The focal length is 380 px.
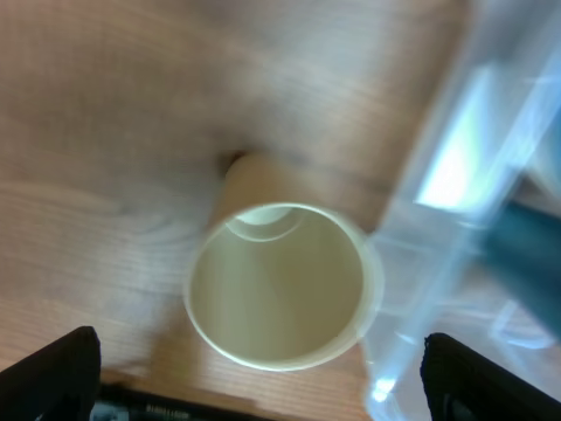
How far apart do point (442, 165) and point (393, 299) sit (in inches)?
5.55

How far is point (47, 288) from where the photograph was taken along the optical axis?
0.346 metres

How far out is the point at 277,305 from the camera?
9.21 inches

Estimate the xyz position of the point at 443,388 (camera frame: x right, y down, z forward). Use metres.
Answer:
(0.037, 0.040, 0.087)

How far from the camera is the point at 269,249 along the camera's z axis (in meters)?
0.330

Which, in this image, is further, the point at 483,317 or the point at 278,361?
the point at 483,317

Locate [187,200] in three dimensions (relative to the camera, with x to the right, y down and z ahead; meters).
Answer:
(-0.082, -0.009, 0.331)

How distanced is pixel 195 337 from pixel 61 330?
13.2 cm

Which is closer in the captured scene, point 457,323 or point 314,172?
point 314,172

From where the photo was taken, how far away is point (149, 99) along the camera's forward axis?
0.299 meters

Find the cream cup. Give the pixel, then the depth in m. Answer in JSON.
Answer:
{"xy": [279, 287], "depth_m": 0.256}

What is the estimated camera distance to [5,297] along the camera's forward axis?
345 mm

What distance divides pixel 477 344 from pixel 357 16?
1.161ft

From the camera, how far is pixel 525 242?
32.7cm

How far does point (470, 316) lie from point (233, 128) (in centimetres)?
31.0

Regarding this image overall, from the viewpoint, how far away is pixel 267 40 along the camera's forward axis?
0.963ft

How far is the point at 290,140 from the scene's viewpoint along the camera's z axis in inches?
12.67
